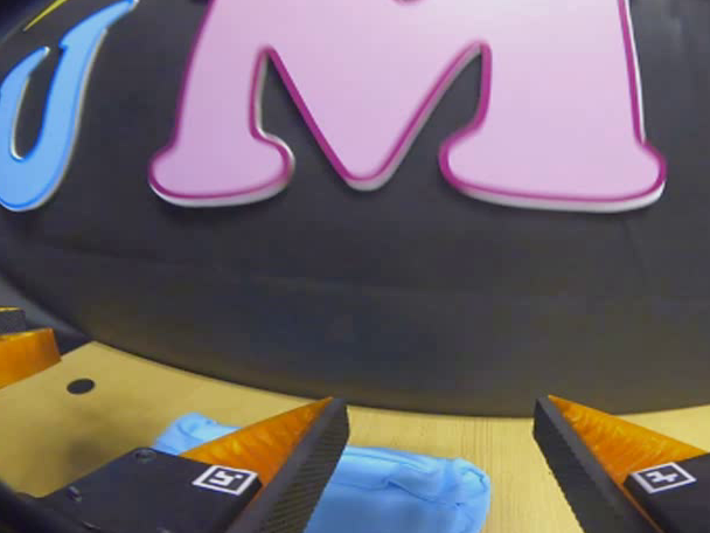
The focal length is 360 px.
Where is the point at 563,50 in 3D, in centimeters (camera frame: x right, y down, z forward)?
(10.7, -14.5, 13.6)

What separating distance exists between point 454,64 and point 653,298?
24.8 centimetres

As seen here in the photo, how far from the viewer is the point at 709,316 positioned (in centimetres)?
19.2

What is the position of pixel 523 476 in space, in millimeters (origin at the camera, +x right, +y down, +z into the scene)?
(146, 229, 248)

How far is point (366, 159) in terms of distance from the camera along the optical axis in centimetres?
20.6

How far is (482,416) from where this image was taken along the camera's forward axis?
342 mm

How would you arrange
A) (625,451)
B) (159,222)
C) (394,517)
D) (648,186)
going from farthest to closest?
(159,222)
(394,517)
(648,186)
(625,451)

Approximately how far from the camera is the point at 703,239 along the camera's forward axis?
16.4 centimetres

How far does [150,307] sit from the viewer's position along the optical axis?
0.380 metres

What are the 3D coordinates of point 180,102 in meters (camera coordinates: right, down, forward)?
(-0.145, -0.139, 0.209)

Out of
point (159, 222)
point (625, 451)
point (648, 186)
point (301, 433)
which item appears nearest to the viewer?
point (625, 451)

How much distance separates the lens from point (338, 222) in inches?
9.46

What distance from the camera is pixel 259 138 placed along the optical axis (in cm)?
21.5

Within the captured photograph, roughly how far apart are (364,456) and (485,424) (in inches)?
5.58

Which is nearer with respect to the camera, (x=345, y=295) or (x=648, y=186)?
(x=648, y=186)

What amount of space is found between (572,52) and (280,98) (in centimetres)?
18.0

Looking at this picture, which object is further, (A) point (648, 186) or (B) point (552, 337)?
(B) point (552, 337)

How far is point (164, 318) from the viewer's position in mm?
382

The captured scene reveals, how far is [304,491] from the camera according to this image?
86 mm

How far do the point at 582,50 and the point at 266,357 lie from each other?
16.03 inches

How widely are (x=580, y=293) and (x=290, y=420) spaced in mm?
222

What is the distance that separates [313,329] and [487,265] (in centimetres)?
16.5

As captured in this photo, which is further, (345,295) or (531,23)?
(345,295)
